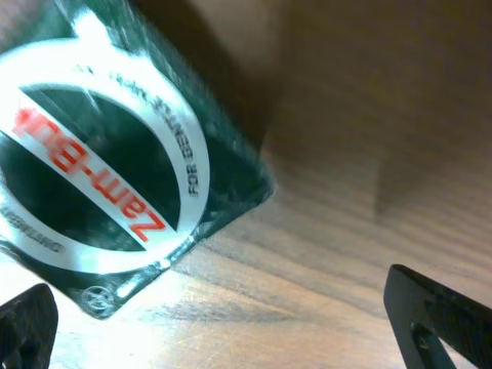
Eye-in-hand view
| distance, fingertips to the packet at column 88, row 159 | 5.2 centimetres |
